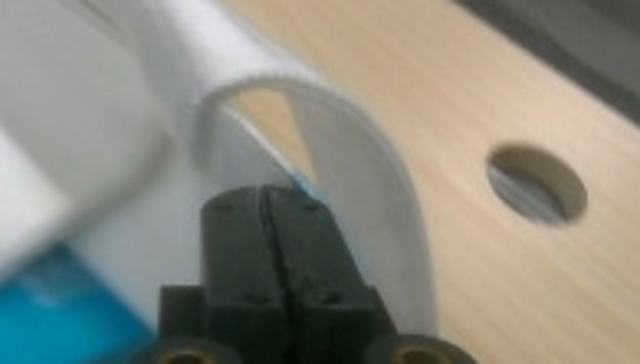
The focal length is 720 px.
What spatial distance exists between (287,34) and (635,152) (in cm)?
19.0

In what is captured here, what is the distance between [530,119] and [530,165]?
0.099 ft

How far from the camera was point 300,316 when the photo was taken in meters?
0.078

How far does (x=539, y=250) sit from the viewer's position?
1.109 feet

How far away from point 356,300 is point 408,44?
0.347 meters

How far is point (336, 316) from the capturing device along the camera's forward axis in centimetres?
7.7

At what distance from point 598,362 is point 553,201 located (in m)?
0.088

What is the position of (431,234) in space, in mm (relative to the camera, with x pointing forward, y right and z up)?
(328, 47, -23)

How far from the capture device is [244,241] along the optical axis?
0.091m

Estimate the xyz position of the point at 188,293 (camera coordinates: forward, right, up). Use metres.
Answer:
(0.085, -0.016, -0.014)

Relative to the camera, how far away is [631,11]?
1967 mm

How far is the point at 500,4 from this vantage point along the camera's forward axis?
183.4cm

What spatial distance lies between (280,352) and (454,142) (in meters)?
0.304

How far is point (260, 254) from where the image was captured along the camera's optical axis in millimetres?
89

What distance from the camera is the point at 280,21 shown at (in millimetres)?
395

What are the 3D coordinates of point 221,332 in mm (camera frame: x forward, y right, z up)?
(76, -11, -16)

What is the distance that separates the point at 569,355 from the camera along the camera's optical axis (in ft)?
1.002
